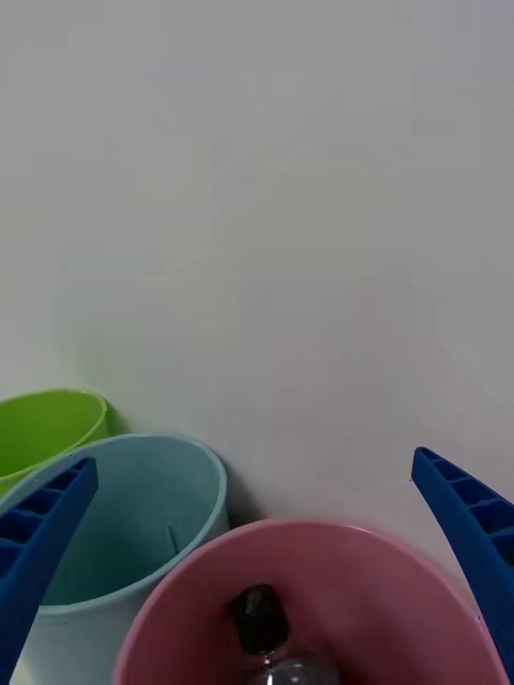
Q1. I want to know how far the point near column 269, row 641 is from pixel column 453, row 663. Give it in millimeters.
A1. 106 mm

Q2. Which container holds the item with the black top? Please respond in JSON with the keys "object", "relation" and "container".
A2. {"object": "item with the black top", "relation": "in", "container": "pink bucket"}

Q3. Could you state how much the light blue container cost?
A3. The price of the light blue container cannot be determined from the photo.

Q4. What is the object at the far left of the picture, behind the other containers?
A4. It is a bright green round container resembling a bucket.

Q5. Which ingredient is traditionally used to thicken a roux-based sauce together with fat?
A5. Wheat flour

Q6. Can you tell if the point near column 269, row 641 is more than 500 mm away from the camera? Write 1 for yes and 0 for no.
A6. 0

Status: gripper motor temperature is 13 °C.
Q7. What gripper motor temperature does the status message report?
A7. The reported gripper motor temperature is 13 °C.

